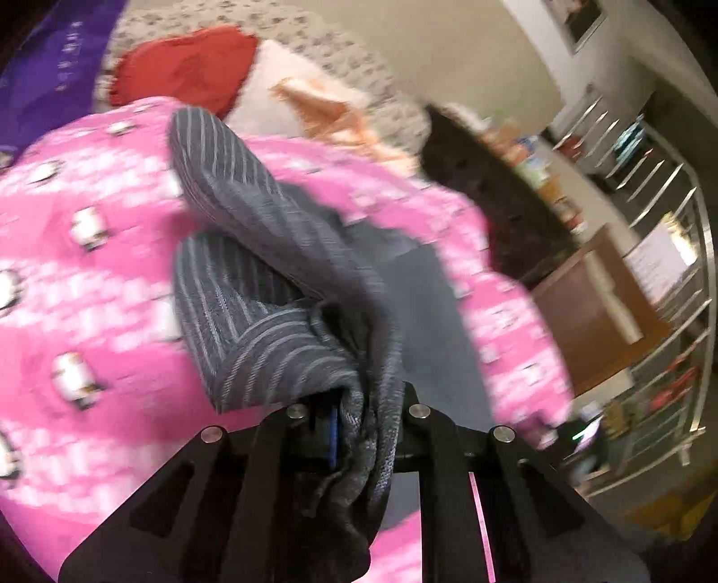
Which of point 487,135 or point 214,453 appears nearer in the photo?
point 214,453

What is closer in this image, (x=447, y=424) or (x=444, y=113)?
(x=447, y=424)

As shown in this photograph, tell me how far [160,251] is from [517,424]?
547 millimetres

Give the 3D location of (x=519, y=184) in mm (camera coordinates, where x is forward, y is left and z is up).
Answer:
(849, -614, 408)

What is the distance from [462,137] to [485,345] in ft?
3.344

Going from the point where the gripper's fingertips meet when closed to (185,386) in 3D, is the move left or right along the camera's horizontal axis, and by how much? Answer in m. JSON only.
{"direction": "left", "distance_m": 0.131}

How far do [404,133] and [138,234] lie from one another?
1019 mm

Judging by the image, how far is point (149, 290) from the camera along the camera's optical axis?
190 millimetres

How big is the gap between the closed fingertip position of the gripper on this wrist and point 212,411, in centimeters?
12.9

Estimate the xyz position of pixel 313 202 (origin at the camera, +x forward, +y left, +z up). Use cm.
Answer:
(26.0, 4.2, 8.8)

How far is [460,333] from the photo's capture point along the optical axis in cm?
37.1

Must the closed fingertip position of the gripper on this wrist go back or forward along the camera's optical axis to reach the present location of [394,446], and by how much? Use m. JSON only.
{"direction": "back", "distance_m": 0.062}

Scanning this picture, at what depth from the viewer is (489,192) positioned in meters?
0.959

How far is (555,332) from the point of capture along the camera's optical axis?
654 millimetres

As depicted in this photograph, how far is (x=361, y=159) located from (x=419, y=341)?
41.3 centimetres

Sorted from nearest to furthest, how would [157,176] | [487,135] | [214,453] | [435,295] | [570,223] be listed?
[214,453] < [157,176] < [435,295] < [570,223] < [487,135]

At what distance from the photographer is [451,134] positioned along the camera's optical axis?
42.73 inches

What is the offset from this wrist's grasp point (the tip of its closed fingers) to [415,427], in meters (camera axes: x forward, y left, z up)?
(-0.056, -0.018, -0.005)

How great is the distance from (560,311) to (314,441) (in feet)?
2.775

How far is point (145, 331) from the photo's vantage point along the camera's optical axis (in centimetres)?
17.4

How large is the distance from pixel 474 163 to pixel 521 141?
0.470 m

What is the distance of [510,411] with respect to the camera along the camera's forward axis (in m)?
0.380

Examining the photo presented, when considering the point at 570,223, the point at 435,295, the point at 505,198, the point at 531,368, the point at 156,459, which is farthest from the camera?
the point at 505,198

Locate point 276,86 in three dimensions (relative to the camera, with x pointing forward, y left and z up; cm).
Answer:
(54.0, 20.3, 52.5)

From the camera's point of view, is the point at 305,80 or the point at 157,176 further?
the point at 305,80

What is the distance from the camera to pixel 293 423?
0.242 ft

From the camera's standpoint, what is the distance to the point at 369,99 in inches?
30.23
